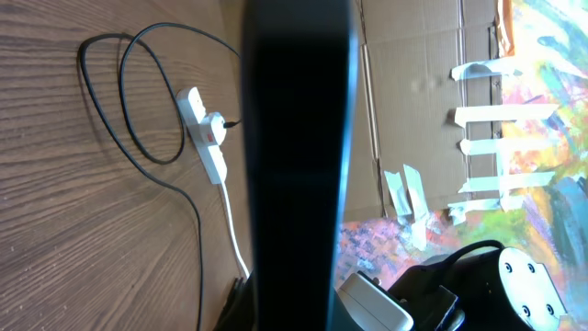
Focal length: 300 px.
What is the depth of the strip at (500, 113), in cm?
98.4
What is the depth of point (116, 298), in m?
0.310
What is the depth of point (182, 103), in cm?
52.6
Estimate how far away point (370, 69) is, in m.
0.991
